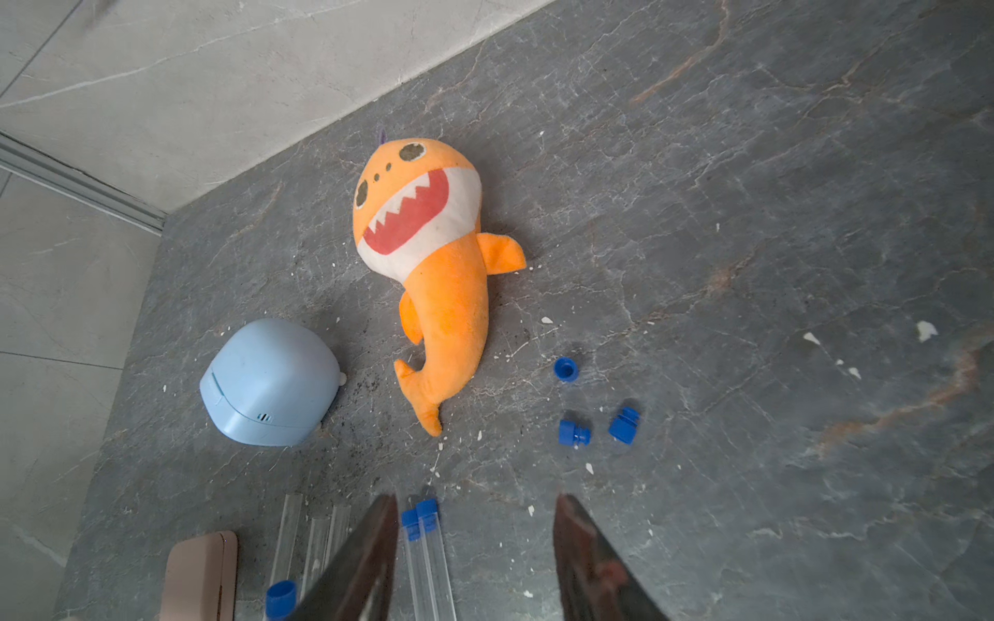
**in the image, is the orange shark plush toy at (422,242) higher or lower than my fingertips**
In the image, the orange shark plush toy at (422,242) appears higher than the fingertips.

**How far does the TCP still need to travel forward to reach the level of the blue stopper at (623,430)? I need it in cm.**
That'd be 10.8cm.

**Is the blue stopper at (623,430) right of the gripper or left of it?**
I'd say right.

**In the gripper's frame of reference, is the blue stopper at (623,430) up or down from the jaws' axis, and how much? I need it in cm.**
The gripper should go 7.8cm down.

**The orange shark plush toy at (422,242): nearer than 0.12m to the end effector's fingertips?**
No

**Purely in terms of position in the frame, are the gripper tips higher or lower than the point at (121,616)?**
In the frame, the gripper tips appear higher than the point at (121,616).

